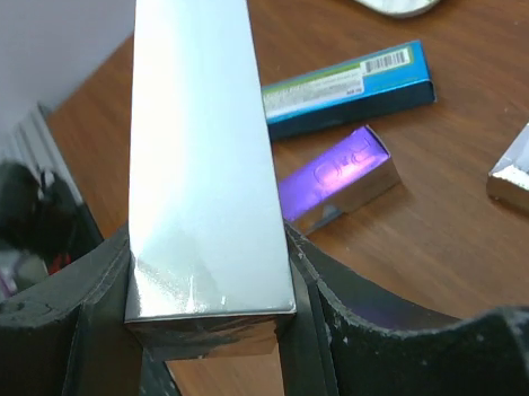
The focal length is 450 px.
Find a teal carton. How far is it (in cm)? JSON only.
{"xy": [382, 82], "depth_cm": 40.1}
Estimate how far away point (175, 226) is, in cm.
11.8
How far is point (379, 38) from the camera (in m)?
0.475
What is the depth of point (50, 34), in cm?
70.4
